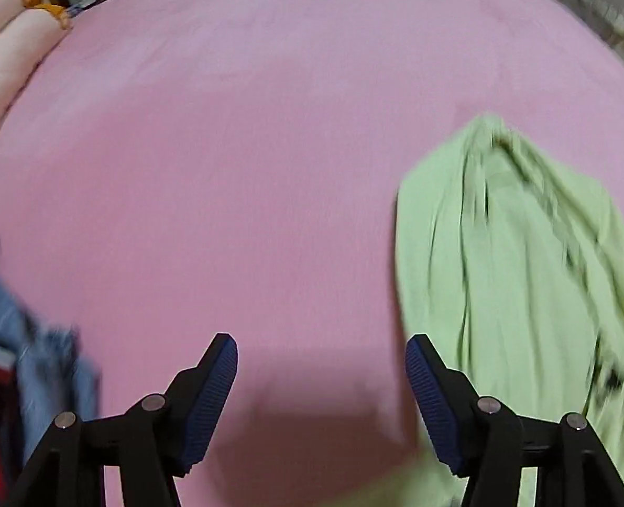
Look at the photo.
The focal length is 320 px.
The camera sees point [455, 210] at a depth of 229 millimetres.
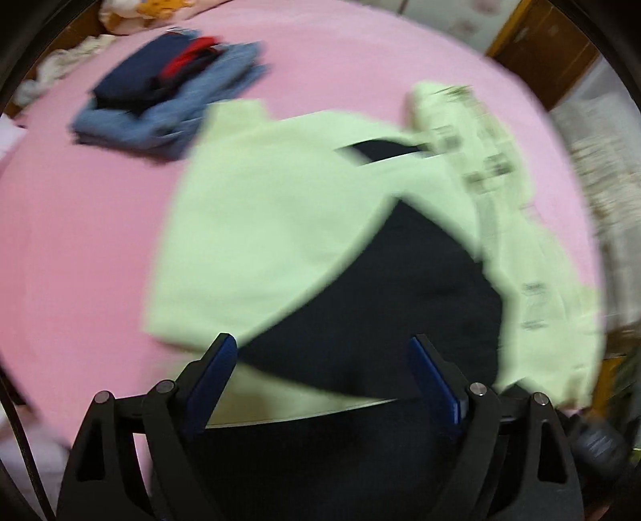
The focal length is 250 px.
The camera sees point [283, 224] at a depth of 226 millimetres.
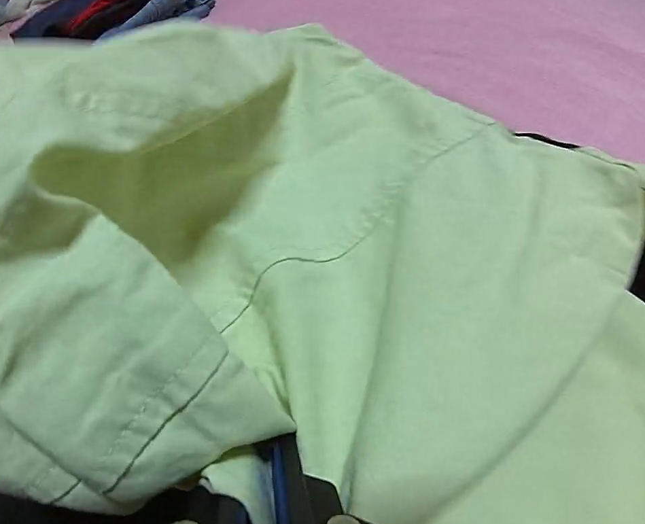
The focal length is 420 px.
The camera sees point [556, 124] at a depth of 304 millimetres.
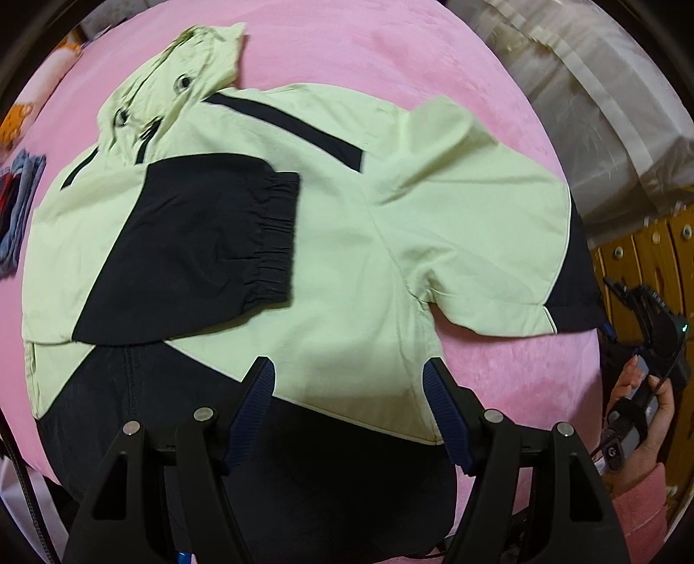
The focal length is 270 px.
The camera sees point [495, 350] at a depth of 205 millimetres.
